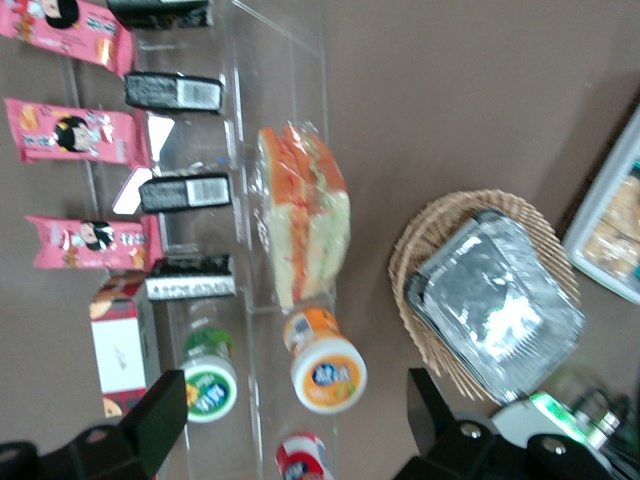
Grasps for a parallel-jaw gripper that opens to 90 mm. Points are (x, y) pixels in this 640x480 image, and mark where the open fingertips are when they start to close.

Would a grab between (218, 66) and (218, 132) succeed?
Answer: Yes

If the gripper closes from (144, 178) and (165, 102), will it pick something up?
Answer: No

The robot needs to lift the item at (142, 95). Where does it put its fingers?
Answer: [[179, 65], [183, 127]]

